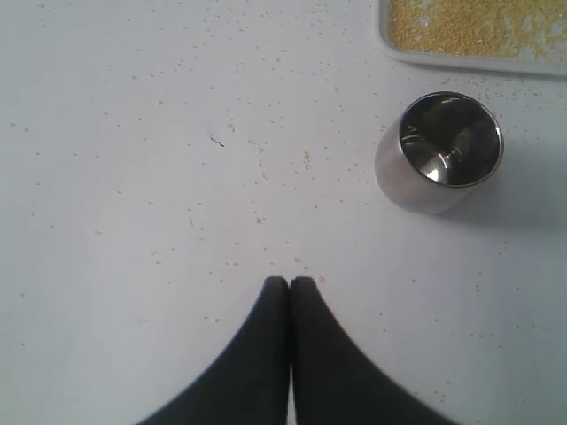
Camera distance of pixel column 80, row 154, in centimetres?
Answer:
Roughly 34.3 cm.
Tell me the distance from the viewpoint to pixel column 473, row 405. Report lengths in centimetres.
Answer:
Approximately 29.4 cm.
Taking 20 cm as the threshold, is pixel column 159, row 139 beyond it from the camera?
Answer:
Yes.
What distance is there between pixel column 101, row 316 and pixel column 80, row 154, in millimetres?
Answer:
Around 126 mm, point to point.
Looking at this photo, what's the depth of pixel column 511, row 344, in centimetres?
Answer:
Roughly 30.8 cm from the viewpoint.
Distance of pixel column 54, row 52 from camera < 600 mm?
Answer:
Yes.
